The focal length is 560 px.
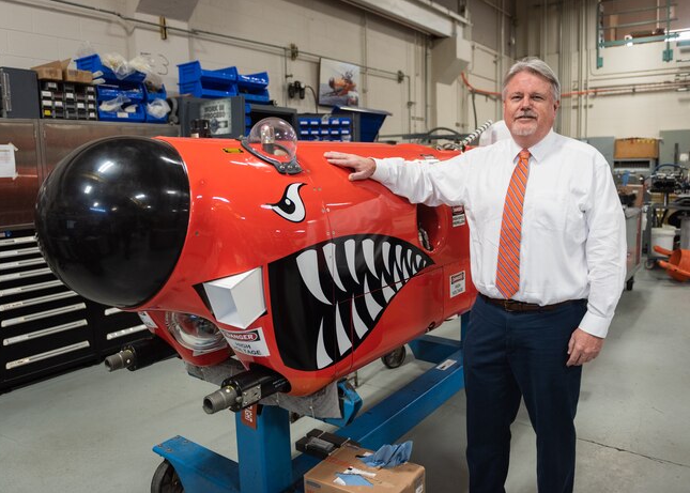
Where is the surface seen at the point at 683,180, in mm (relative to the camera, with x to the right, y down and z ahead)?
(4065, -798, 6765)

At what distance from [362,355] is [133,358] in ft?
2.36

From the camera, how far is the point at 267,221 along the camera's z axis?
1447 mm

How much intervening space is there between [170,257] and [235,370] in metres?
0.56

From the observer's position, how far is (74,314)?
12.1 ft

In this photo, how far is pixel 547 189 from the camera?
1.70 m

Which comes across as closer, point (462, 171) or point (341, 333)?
point (341, 333)

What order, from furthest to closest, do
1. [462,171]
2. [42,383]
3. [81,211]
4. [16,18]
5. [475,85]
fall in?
[475,85], [16,18], [42,383], [462,171], [81,211]

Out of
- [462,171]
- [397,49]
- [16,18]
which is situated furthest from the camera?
[397,49]

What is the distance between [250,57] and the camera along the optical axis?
6352 millimetres

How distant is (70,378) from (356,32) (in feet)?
20.1

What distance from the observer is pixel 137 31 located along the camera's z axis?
498 centimetres

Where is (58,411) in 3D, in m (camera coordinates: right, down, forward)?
(-1.60, 0.92, 3.13)

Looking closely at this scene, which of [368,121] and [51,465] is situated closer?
[51,465]

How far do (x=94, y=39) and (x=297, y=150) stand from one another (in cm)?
390

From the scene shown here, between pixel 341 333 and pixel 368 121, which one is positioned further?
pixel 368 121

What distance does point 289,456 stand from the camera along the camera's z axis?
6.14 ft

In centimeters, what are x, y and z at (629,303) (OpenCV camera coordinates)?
(263, 52, 520)

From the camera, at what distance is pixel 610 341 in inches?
163

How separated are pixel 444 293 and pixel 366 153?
0.64 metres

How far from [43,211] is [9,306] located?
8.09 ft

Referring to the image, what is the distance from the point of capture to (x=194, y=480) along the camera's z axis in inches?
79.7

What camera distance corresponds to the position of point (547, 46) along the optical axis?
12234 millimetres
